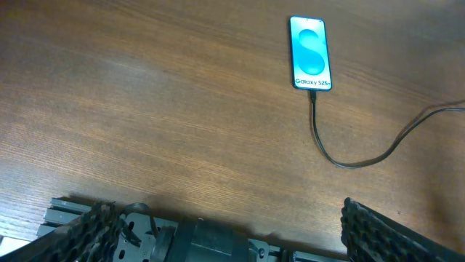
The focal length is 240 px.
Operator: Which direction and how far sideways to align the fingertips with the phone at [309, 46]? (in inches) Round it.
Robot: 6 inches to the right
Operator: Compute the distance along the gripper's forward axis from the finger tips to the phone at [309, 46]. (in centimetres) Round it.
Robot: 42 centimetres
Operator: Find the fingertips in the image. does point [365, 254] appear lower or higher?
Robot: lower
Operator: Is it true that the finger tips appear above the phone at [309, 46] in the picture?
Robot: no
